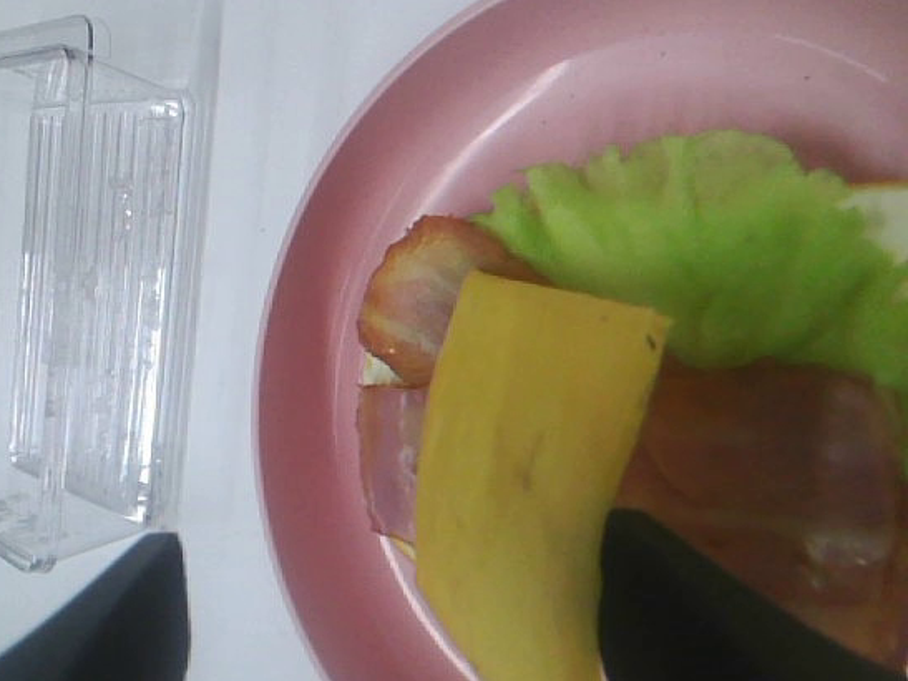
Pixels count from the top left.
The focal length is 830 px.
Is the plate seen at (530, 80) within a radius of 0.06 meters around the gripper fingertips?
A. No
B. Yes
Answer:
A. No
